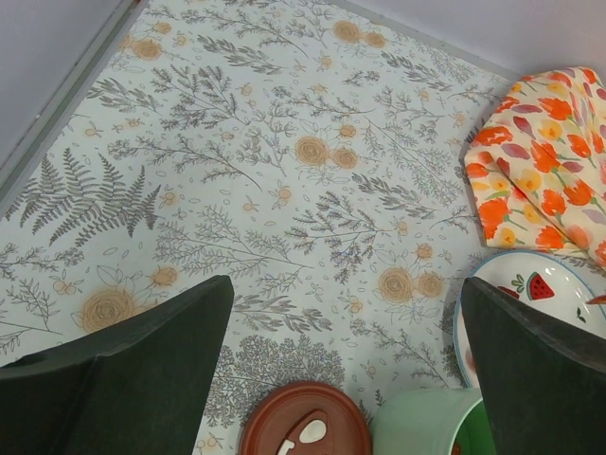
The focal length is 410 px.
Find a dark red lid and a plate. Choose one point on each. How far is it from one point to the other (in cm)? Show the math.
Dark red lid: at (285, 422), depth ≈ 35.3 cm
Plate: at (553, 282), depth ≈ 48.9 cm
Difference in the image plane ≈ 31.8 cm
Depth difference = 48.9 - 35.3 = 13.6 cm
Total distance = sqrt(difference in the image plane^2 + depth difference^2) = sqrt(31.8^2 + 13.6^2) = 34.6 cm
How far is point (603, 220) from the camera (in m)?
0.492
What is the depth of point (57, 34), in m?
0.437
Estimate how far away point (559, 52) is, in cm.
59.1
